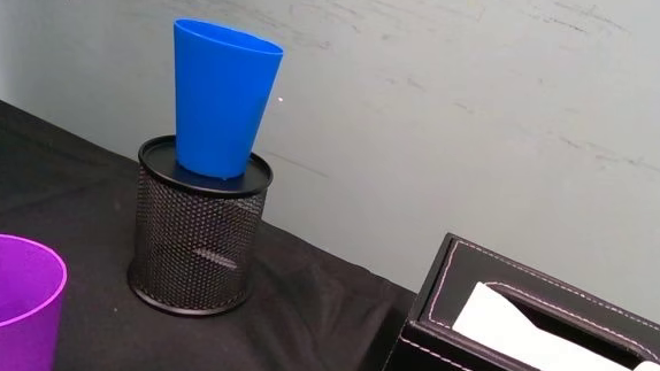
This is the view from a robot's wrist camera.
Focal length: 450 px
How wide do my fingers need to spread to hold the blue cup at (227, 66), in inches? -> 2.0
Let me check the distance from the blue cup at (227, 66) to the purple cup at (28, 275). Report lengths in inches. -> 5.6
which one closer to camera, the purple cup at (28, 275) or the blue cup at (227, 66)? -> purple cup
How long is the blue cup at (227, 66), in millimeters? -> 94
